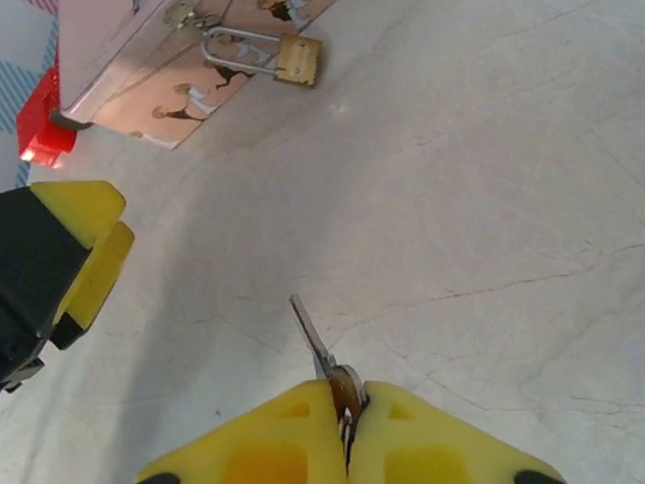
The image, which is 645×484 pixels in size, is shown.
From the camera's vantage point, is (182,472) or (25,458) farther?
(25,458)

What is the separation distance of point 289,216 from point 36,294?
154 millimetres

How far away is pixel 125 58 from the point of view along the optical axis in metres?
0.332

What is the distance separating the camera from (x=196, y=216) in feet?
1.277

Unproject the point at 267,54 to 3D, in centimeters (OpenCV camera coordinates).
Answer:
(-3.8, -12.9, 36.2)

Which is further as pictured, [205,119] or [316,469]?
[205,119]

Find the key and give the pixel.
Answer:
(317,349)

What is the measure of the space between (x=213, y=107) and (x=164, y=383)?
0.654 ft

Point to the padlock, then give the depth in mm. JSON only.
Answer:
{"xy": [295, 59], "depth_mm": 325}

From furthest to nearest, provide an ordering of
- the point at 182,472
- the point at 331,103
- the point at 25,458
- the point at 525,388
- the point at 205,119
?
the point at 25,458 > the point at 205,119 > the point at 331,103 > the point at 525,388 > the point at 182,472

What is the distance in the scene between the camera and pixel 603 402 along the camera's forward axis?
20.2 cm

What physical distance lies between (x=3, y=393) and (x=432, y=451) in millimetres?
581

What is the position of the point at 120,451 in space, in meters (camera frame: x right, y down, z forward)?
(-0.144, 0.150, 0.394)

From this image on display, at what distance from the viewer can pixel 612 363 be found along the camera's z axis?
20.2 cm

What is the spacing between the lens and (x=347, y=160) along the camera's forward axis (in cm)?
30.7

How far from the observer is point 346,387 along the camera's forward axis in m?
0.088

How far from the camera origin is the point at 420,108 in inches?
11.04

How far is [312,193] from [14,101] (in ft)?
1.750

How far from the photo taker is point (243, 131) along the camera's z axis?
1.223 feet
